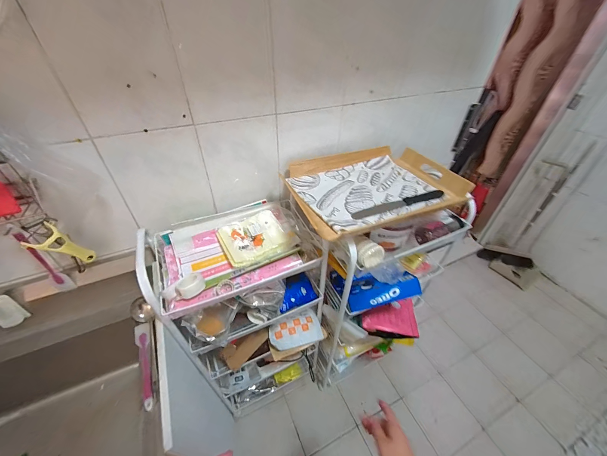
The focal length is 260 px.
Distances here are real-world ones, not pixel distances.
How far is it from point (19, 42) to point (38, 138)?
0.155m

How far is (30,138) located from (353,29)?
27.93 inches

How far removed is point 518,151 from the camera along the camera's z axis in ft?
5.129

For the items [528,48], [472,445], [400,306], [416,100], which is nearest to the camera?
[416,100]

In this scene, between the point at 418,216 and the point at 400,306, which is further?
the point at 400,306

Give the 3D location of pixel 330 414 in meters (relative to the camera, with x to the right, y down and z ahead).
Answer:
(0.121, 0.840, 1.151)

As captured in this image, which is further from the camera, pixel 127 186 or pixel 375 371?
pixel 375 371

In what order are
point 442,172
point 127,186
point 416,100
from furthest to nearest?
point 416,100 > point 442,172 > point 127,186

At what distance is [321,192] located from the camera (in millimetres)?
676

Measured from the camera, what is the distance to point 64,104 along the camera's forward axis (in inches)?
18.56

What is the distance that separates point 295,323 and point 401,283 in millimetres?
372

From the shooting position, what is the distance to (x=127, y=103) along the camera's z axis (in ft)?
1.680

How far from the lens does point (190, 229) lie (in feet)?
2.255

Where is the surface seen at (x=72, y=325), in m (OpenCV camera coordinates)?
(-0.636, 0.269, 0.701)

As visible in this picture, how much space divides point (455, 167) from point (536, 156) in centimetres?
51.7

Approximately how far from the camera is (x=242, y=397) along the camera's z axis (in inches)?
43.63

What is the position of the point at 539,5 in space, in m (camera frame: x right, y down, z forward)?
(1.239, -1.169, 1.342)

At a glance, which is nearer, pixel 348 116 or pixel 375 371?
pixel 348 116

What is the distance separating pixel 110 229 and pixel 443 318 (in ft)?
5.396

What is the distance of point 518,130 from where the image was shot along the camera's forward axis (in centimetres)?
152.7

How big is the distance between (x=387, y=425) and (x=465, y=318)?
1261mm

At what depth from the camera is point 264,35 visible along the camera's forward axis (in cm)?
54.5

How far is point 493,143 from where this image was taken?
5.446ft
